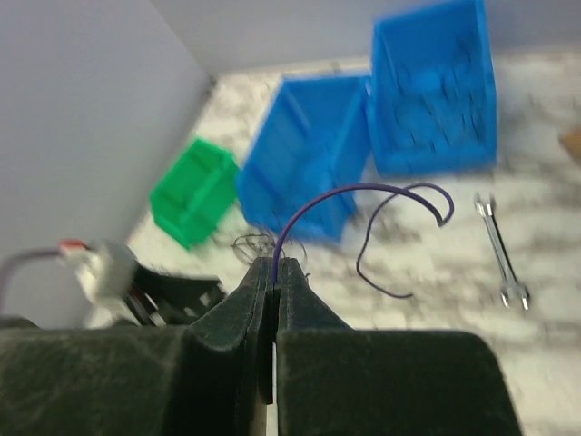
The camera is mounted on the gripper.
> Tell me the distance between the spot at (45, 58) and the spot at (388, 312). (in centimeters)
Measured in 3D, the distance from the spot at (45, 58) to the spot at (388, 312) is 68.9 cm.
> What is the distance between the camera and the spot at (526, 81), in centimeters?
Relative to the camera, the spot at (526, 81) sits at a depth of 52.2 cm.
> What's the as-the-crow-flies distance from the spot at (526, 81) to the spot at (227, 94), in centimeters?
In the real scene, the spot at (526, 81) and the spot at (227, 94) are separated by 58.9 cm, point to point.
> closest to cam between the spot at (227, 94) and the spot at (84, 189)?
The nearer to the camera, of the spot at (227, 94) and the spot at (84, 189), is the spot at (84, 189).
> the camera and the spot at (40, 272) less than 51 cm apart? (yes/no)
no
